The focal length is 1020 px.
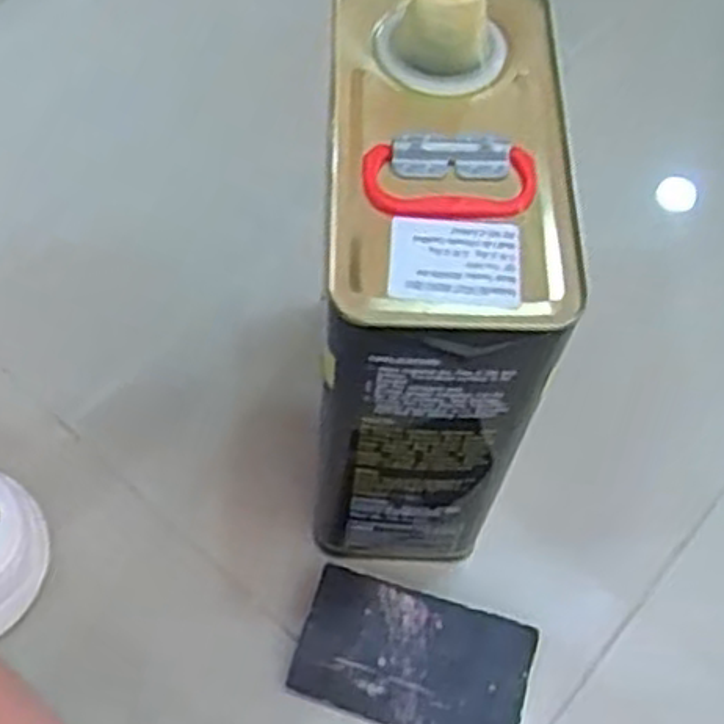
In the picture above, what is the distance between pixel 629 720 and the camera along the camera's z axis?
1.684 feet

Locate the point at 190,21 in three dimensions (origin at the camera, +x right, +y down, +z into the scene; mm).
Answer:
(-137, -271, 804)

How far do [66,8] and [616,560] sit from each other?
57.8cm

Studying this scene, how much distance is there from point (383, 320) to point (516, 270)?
2.16 inches

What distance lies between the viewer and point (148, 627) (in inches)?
20.43

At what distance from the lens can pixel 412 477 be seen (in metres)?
0.442

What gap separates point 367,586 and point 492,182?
0.789ft

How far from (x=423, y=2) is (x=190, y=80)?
1.567 ft

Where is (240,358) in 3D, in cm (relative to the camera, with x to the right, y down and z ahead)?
(-7.6, -0.2, 63.6)

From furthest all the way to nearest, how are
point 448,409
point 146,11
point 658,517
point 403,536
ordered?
point 146,11
point 658,517
point 403,536
point 448,409

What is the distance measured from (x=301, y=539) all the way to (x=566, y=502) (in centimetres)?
14.7

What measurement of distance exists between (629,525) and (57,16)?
56.9cm

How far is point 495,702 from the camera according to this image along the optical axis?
0.504m

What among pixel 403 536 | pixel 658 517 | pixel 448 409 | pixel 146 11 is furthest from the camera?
pixel 146 11

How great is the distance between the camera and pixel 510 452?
42.2 cm

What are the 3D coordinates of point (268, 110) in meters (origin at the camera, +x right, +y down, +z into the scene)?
(-0.076, -0.205, 0.827)

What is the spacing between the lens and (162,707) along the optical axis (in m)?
0.507

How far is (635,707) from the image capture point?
51.6 cm

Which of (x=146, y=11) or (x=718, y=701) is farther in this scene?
(x=146, y=11)

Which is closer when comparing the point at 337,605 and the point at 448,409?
the point at 448,409

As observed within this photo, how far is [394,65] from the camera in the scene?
388 millimetres

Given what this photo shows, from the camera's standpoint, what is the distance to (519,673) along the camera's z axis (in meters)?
0.509

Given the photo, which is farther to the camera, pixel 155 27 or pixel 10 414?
pixel 155 27
